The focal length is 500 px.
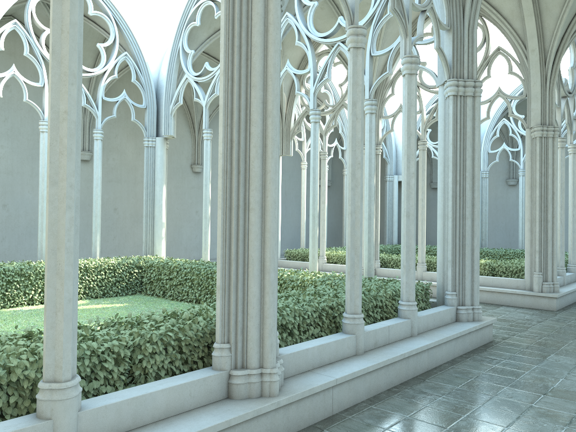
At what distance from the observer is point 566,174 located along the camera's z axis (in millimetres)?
22348

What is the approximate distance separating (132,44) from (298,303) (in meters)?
9.84

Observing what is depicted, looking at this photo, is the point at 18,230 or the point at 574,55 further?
the point at 18,230

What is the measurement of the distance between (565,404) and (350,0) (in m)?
4.94

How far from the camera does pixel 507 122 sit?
20.0 metres

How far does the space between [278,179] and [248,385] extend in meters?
1.74

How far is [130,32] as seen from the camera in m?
12.8

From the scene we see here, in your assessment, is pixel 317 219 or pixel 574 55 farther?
pixel 574 55

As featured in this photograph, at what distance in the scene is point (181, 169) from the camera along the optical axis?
63.1 feet

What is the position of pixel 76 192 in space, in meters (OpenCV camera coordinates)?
(-1.38, -0.16, 3.25)

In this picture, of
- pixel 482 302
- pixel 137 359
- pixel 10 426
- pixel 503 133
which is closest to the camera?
pixel 10 426

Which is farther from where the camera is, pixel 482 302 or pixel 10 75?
pixel 482 302

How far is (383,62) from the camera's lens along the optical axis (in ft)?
45.7

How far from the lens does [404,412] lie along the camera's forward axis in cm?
484

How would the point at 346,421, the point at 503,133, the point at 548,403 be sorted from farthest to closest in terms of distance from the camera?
the point at 503,133, the point at 548,403, the point at 346,421

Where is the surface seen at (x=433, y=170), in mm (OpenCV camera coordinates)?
(7666, -2417, 26299)

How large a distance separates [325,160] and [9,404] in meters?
12.8

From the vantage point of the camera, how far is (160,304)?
34.4 feet

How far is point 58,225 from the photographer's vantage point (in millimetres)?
3146

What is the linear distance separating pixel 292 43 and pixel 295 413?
13.1 m

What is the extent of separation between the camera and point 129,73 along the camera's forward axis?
1756 cm

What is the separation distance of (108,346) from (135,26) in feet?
43.2

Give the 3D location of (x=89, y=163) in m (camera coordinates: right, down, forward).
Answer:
(-6.56, -1.72, 16.45)
